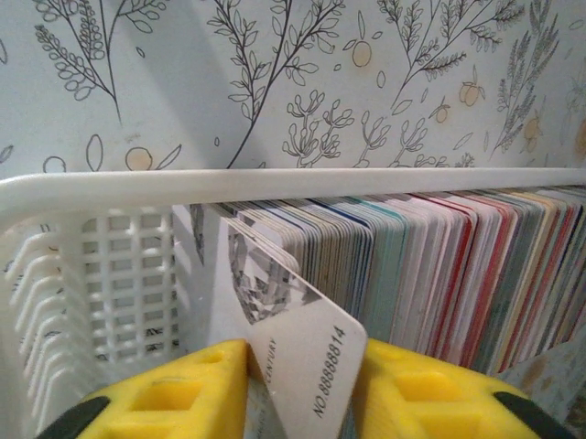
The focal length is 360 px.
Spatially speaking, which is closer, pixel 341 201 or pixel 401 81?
pixel 341 201

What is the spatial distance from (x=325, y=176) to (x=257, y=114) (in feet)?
0.14

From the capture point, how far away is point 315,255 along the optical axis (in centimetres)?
8.4

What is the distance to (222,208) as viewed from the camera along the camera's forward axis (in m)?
0.09

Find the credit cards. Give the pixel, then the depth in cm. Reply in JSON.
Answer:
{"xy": [439, 265], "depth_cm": 11.0}

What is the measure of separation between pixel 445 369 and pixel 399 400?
0.58 inches

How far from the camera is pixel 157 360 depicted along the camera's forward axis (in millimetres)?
137

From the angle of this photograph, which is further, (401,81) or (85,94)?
(401,81)

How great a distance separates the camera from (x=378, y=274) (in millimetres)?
97

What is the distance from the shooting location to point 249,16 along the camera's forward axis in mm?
111

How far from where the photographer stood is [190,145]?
0.385 ft

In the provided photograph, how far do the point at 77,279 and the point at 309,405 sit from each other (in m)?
0.09

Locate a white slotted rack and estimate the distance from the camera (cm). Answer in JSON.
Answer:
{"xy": [275, 183], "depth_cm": 9.1}

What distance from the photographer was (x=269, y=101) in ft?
0.41

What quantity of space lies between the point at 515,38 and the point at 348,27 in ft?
0.32

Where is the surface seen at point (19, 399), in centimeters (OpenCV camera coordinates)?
(-6.6, 4.3, 8.5)

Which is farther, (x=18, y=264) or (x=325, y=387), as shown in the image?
(x=18, y=264)

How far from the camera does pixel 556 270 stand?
15.3 centimetres

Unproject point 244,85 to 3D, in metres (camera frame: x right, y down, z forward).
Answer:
(-0.017, -0.044, 0.119)
